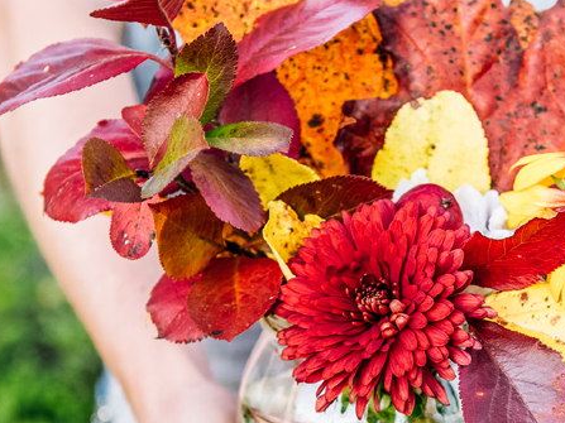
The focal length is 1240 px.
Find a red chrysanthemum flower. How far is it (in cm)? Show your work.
Location: (382, 302)
Opposite edges: (322, 408), (444, 192)
Apparent size = sqrt((444 - 322)^2 + (408 - 192)^2) = 248 px
Real size: about 7.5 cm
Distance from the camera = focal length * real size / apparent size = 1240 * 7.5 / 248 = 37.5 cm
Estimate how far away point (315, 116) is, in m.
0.433
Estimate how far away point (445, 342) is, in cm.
37.4
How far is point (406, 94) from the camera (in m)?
0.430
